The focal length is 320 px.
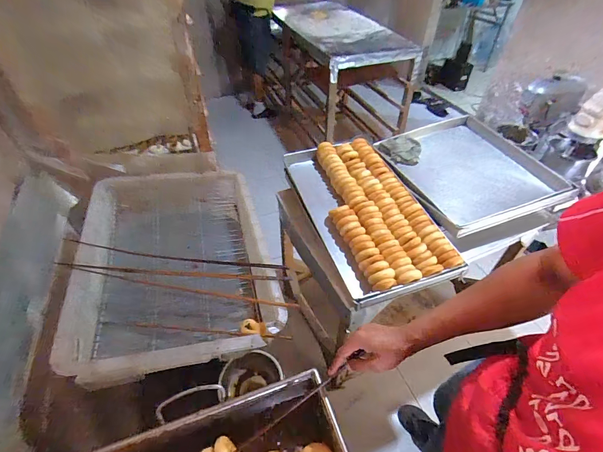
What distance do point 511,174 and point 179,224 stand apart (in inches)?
47.71

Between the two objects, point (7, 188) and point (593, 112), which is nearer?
point (7, 188)

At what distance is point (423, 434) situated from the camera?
4.119 ft

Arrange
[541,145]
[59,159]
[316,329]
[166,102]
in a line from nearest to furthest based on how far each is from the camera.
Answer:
[59,159] < [166,102] < [316,329] < [541,145]

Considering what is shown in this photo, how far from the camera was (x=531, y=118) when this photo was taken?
84.63 inches

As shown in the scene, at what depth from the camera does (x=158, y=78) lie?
4.154ft

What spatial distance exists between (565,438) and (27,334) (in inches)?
37.72

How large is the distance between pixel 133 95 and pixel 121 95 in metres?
0.04

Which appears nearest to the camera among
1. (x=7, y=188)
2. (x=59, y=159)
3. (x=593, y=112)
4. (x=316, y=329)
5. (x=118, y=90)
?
(x=7, y=188)

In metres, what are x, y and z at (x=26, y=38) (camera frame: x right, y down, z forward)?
(-0.703, -0.481, 0.810)

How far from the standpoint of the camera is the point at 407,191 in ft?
3.62

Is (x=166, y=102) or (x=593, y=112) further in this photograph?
(x=593, y=112)

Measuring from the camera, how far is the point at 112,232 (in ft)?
3.16

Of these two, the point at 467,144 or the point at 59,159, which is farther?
the point at 467,144

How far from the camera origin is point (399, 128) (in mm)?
2301

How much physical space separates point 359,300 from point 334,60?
1.52m

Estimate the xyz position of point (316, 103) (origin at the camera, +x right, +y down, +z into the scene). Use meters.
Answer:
(0.124, -1.019, 2.642)

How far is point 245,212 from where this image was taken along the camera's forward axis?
40.68 inches

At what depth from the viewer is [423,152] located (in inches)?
50.67

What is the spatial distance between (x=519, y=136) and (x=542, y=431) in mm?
2499

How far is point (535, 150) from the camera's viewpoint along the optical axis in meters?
2.22

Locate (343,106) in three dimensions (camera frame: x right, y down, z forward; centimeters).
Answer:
(37.0, -104.8, 276.5)

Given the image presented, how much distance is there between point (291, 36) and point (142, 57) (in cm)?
145.7
